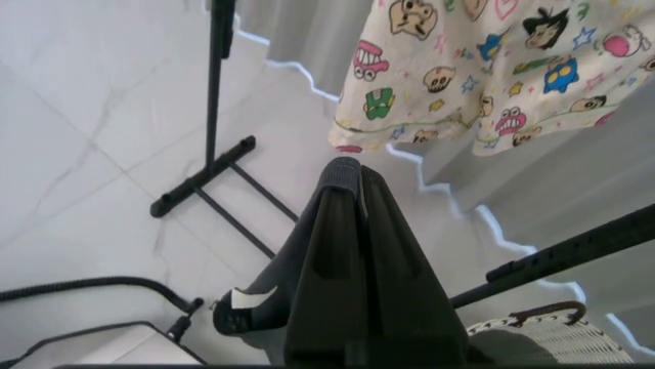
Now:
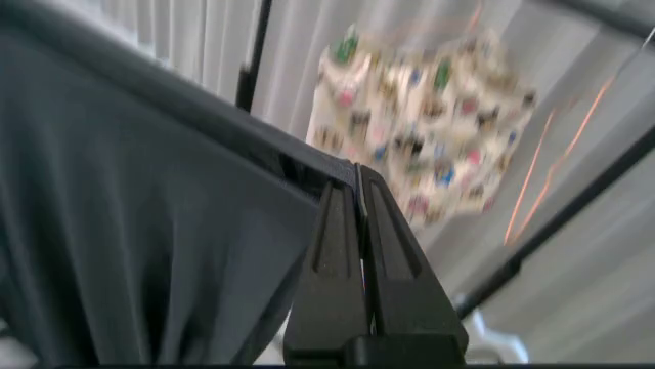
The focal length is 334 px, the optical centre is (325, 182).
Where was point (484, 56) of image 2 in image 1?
out of view
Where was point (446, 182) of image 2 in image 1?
[560, 88]
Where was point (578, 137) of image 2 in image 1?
out of view
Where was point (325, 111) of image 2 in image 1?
out of view
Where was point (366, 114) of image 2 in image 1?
out of view
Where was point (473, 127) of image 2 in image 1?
out of view
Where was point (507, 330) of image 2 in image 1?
[528, 240]
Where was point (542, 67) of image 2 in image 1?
out of view
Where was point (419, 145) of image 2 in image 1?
[563, 26]
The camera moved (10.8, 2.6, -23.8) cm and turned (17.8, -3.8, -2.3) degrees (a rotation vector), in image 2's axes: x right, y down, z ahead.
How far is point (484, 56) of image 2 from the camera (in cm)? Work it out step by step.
Match in image 1: out of view, so can't triangulate
Depth ≈ 51.7 cm
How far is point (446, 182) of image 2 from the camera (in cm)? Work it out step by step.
Match in image 1: (560, 88)
Lens distortion: small
Without the rotation = (560, 88) rotated by (-17.8, 3.8, 2.3) degrees = (588, 202)
Shift in x = 588 - 446 = 142 px
Pixels from centre = 588 - 325 = 263 px
Depth = (focal length · move right - pixels from centre · move ahead) / shift = (334 · 10.8 - 263 · (-23.8)) / 142 = (3607.2 - (-6259.4)) / 142 = 9866.6 / 142 = 69.5 cm
